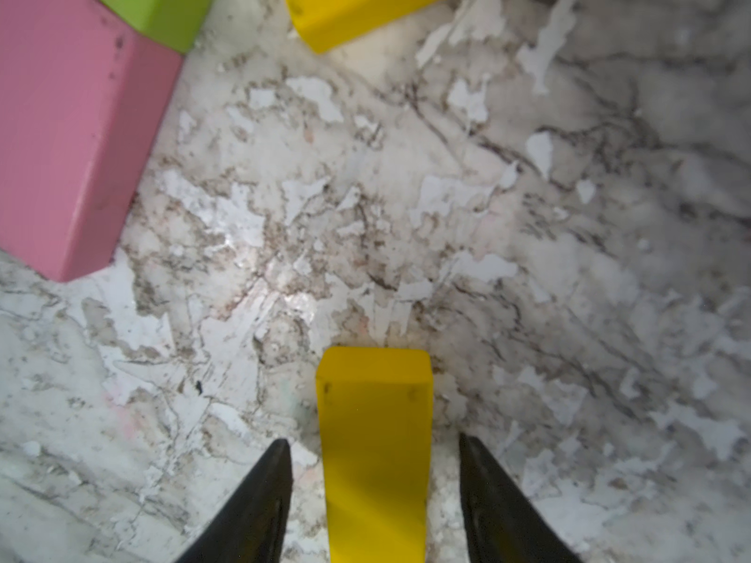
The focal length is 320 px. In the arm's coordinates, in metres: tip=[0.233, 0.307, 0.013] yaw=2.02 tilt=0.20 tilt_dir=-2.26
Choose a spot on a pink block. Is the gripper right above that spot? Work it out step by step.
Pink block: pixel (75, 85)
Spot straight below the gripper: (368, 459)
Offset right in the picture ≈ -0.060 m
Offset up in the picture ≈ 0.092 m
Picture right, in the arm's axes = (cos(yaw), sin(yaw)) = (cos(2.02), sin(2.02)) = (-0.434, 0.901)
Picture up, in the arm's axes = (-sin(yaw), cos(yaw)) = (-0.901, -0.434)
Move = offset right * picture right + offset up * picture up = -0.060 * (-0.434, 0.901) + 0.092 * (-0.901, -0.434) = (-0.057, -0.094) m
New position = tip + move = (0.233, 0.307) + (-0.057, -0.094) = (0.176, 0.213) m
Distance to move = sqrt((-0.057)^2 + (-0.094)^2) = 0.110 m
Lined up (within 0.02 m)? 0.110 >= 0.02, so no
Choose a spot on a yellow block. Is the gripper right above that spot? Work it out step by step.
Yellow block: pixel (328, 22)
Spot straight below the gripper: (368, 459)
Offset right in the picture ≈ -0.007 m
Offset up in the picture ≈ 0.101 m
Picture right, in the arm's axes = (cos(yaw), sin(yaw)) = (cos(2.02), sin(2.02)) = (-0.434, 0.901)
Picture up, in the arm's axes = (-sin(yaw), cos(yaw)) = (-0.901, -0.434)
Move = offset right * picture right + offset up * picture up = -0.007 * (-0.434, 0.901) + 0.101 * (-0.901, -0.434) = (-0.088, -0.050) m
New position = tip + move = (0.233, 0.307) + (-0.088, -0.050) = (0.145, 0.257) m
Distance to move = sqrt((-0.088)^2 + (-0.050)^2) = 0.101 m
Lined up (within 0.02 m)? 0.101 >= 0.02, so no
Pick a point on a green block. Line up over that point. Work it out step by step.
Green block: pixel (165, 20)
Spot straight below the gripper: (368, 459)
Offset right in the picture ≈ -0.041 m
Offset up in the picture ≈ 0.104 m
Picture right, in the arm's axes = (cos(yaw), sin(yaw)) = (cos(2.02), sin(2.02)) = (-0.434, 0.901)
Picture up, in the arm's axes = (-sin(yaw), cos(yaw)) = (-0.901, -0.434)
Move = offset right * picture right + offset up * picture up = -0.041 * (-0.434, 0.901) + 0.104 * (-0.901, -0.434) = (-0.076, -0.082) m
New position = tip + move = (0.233, 0.307) + (-0.076, -0.082) = (0.157, 0.225) m
Distance to move = sqrt((-0.076)^2 + (-0.082)^2) = 0.112 m
Already lined up (within 0.02 m)? 0.112 >= 0.02, so no
